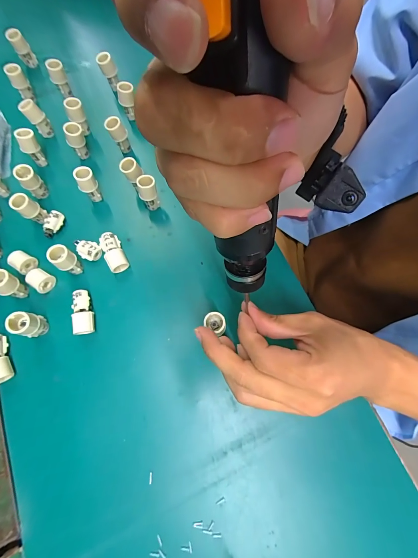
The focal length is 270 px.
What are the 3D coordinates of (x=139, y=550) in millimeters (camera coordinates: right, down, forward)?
(-54, 211, 219)

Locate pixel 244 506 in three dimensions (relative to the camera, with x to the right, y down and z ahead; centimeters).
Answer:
(3.0, 18.7, 22.9)

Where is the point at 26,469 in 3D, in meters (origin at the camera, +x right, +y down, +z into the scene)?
(-0.154, 0.161, 0.238)

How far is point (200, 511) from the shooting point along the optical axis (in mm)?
228

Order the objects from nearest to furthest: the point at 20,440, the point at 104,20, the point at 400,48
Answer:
the point at 400,48
the point at 20,440
the point at 104,20

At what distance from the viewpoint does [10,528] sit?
8.87 inches

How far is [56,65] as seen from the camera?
13.33 inches

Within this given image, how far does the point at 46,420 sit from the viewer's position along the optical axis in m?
0.252

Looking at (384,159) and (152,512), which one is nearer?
(152,512)

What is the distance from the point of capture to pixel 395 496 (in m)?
0.243

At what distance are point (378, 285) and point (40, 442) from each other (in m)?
0.360

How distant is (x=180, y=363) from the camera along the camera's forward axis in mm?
271

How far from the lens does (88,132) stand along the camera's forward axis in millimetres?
352

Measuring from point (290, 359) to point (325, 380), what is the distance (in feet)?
0.077

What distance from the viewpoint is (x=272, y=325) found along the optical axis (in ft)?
0.661

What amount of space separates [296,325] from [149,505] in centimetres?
19.1

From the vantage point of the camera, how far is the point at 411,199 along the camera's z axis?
0.243 metres

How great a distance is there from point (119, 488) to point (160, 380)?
8.9 centimetres

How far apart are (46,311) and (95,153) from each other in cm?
20.6

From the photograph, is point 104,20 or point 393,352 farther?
point 104,20

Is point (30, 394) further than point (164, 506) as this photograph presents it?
Yes

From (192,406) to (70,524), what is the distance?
5.02 inches

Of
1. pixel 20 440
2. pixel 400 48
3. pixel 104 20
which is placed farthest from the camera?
pixel 104 20
